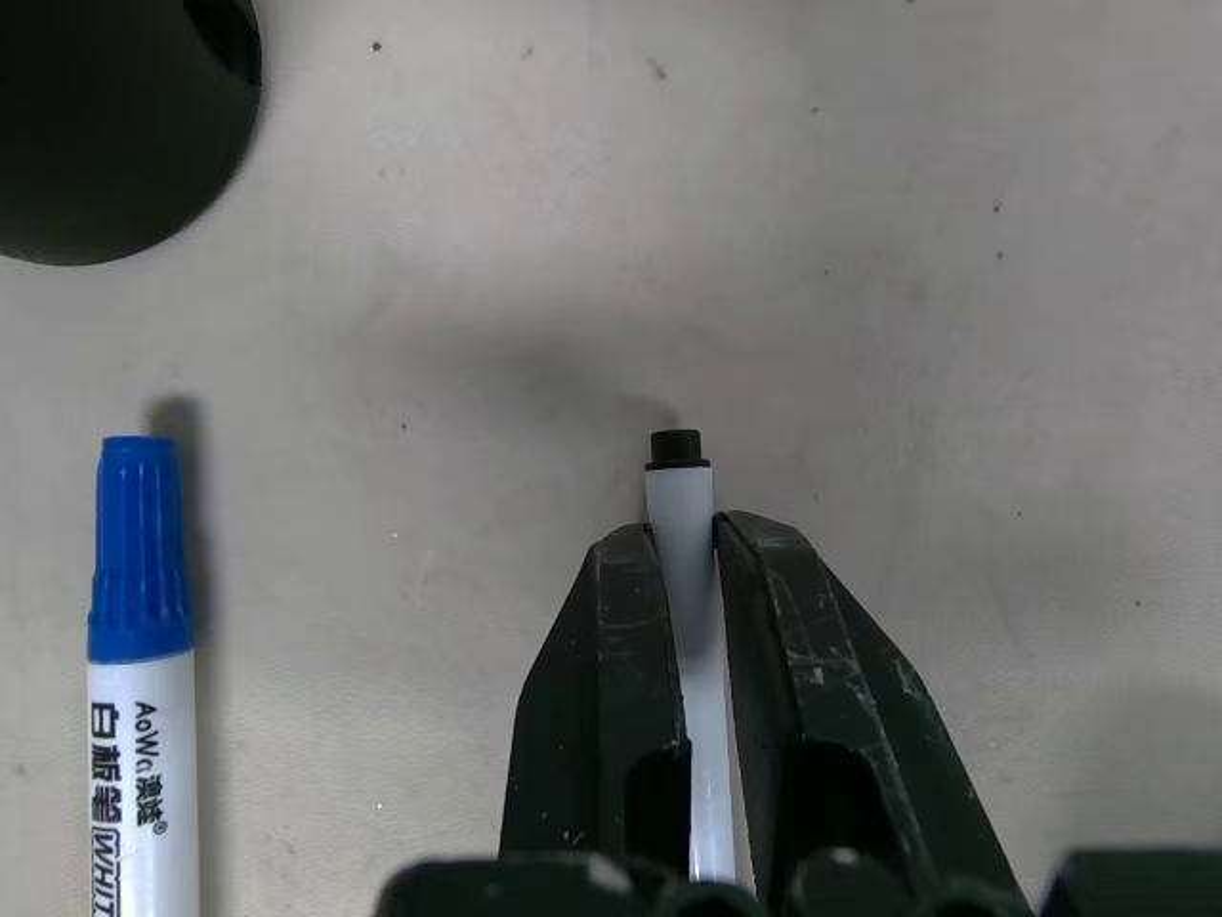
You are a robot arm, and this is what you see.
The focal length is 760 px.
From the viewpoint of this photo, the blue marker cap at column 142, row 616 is 10.9 centimetres away.
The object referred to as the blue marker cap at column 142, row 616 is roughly 3.3 centimetres long.
